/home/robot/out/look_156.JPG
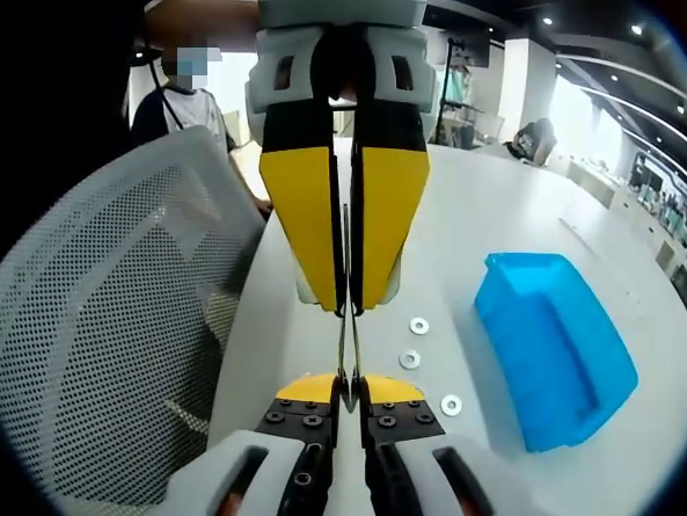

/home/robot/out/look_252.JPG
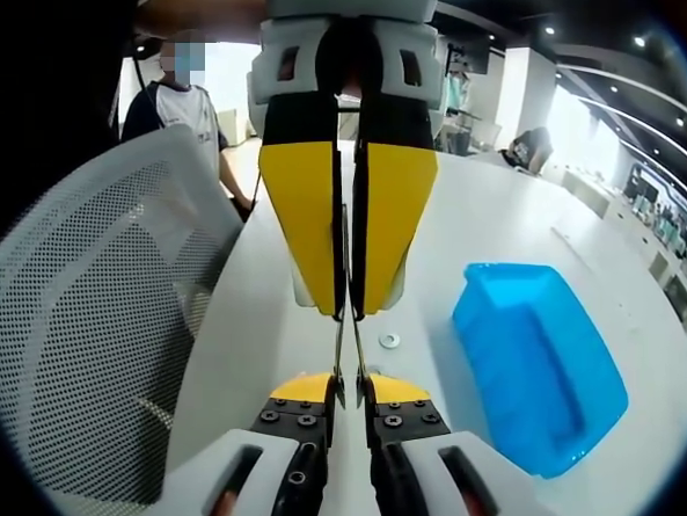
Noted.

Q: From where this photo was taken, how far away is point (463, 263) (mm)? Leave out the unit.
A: 258
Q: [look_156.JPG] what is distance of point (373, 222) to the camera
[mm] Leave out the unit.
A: 64
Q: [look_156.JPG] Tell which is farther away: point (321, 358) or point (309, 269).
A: point (321, 358)
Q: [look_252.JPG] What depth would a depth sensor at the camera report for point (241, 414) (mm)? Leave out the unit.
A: 123
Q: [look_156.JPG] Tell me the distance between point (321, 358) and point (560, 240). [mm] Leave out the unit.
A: 431
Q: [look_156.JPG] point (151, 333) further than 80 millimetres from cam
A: Yes.
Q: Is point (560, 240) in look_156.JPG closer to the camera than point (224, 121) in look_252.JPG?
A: Yes.
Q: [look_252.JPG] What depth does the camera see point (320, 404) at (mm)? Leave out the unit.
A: 77
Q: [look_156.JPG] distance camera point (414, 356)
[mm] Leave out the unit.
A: 166
